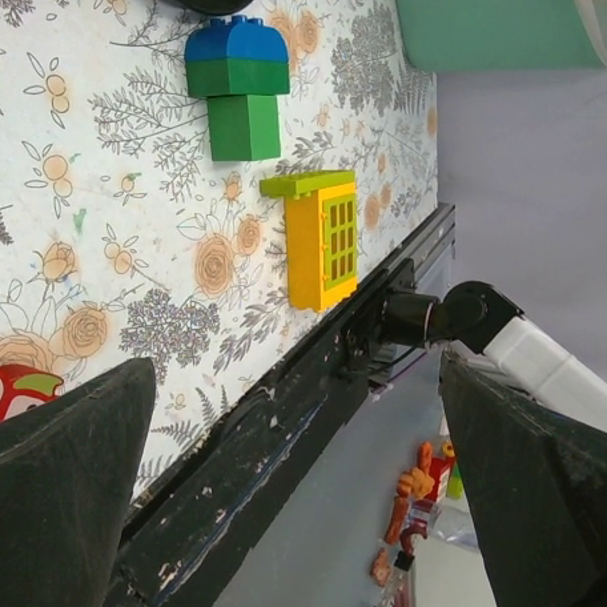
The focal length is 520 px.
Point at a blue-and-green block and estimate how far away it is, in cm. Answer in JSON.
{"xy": [241, 121], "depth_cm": 31.3}
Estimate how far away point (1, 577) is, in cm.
7.6
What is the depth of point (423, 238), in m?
0.730
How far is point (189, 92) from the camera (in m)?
0.306
